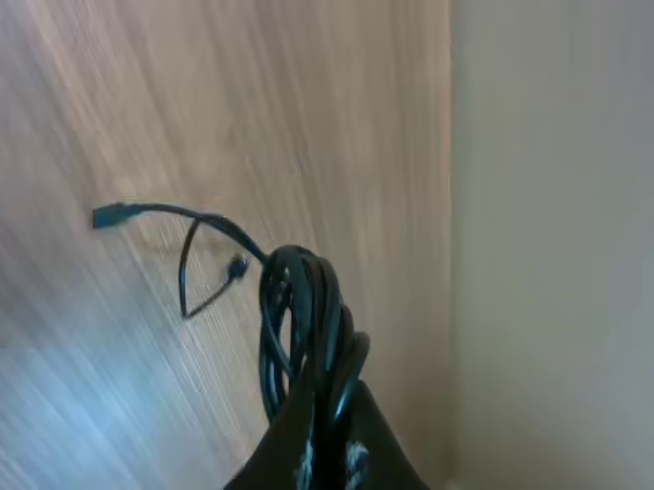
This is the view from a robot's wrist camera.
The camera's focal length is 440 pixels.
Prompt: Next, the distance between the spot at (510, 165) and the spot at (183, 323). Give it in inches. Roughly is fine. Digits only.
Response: 15

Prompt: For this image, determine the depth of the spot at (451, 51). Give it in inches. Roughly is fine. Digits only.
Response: 19

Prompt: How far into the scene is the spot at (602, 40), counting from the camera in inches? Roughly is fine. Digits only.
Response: 15

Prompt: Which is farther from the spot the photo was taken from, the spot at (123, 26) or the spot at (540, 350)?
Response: spot at (540, 350)

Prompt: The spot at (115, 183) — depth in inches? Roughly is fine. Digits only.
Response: 11

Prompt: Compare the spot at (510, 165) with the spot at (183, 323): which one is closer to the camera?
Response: spot at (183, 323)

